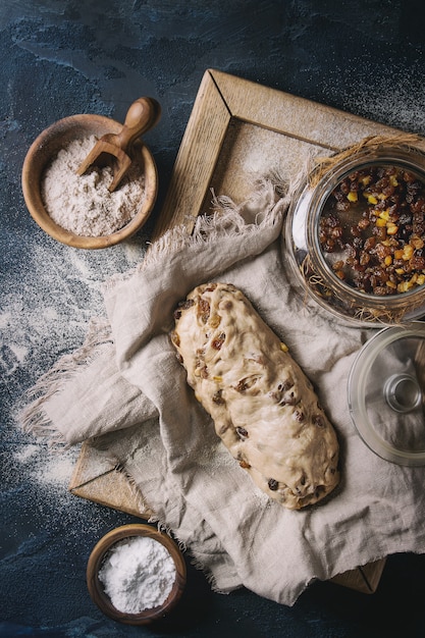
Query: Not the pixel distance, the real one: how far is the wooden bowl of flour at [72, 193] from the wooden tray frame at [192, 204]?
Options: 5 inches | 2 inches
Result: 5 inches
Query: Checking: how far is the wooden scoop at [122, 140] from my camera right now?
Options: 13 inches | 35 inches | 58 inches | 21 inches
Result: 35 inches
Query: Tell me the distance from the viewpoint to the wooden tray frame at [192, 204].
Options: 56 inches | 85 inches | 37 inches
Result: 37 inches
Query: How far would I have to move to get from the wooden scoop at [122, 140] to the spot at pixel [171, 32] in a straight line?
Options: 7 inches | 2 inches | 3 inches | 5 inches
Result: 7 inches
Query: The wooden bowl of flour at [72, 193] closer than 20 inches to the lens?
Options: No | Yes
Result: No
Query: Please determine how far apart the spot at pixel [62, 22] and the spot at pixel [351, 203] are.
Options: 15 inches | 9 inches
Result: 15 inches
